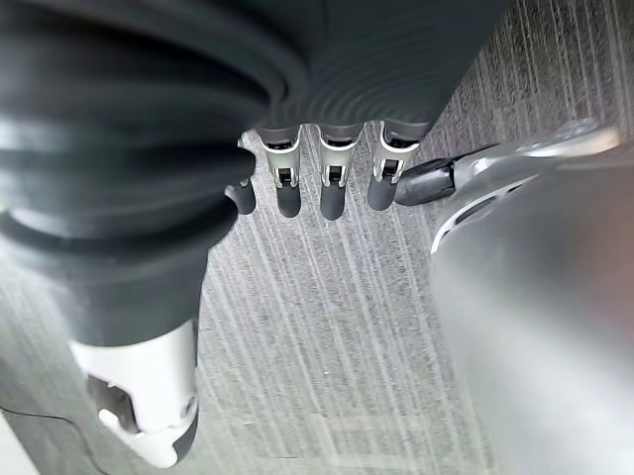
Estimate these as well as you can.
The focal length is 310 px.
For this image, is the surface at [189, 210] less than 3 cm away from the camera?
No
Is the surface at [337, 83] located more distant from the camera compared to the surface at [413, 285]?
No
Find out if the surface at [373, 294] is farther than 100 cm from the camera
No
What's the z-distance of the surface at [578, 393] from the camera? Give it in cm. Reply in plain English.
13.8 cm from the camera.
